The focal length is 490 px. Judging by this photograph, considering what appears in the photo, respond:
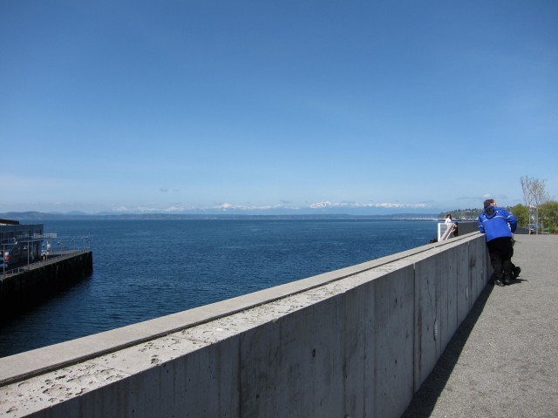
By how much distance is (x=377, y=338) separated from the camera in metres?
4.13

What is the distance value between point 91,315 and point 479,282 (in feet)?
77.6

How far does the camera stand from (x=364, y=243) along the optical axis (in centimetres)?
7675

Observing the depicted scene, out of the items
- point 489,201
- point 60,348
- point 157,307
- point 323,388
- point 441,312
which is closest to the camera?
point 60,348

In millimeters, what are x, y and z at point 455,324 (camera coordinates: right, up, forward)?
(2712, -1775, 7520)

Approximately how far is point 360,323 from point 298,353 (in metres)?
1.03

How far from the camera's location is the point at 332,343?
3348mm

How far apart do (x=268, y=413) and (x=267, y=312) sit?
1.96ft

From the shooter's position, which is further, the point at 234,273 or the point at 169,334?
the point at 234,273

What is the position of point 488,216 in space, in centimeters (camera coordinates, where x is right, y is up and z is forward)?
(493, -17, 1150)

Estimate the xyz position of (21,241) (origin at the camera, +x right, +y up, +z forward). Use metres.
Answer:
(-20.54, -2.61, 39.03)

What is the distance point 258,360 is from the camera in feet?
8.39

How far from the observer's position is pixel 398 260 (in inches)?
232

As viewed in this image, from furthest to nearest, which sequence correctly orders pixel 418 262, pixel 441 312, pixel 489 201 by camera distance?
pixel 489 201
pixel 441 312
pixel 418 262

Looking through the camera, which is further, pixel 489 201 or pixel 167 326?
pixel 489 201

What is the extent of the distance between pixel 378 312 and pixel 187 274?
38.0m

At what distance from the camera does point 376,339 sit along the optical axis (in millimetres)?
4113

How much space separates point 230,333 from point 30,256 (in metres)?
44.2

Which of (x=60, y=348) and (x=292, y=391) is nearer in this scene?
(x=60, y=348)

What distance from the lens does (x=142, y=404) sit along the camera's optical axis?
189cm

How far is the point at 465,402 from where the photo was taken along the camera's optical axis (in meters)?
4.93

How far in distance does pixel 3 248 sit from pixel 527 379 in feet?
116

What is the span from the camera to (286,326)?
282 cm
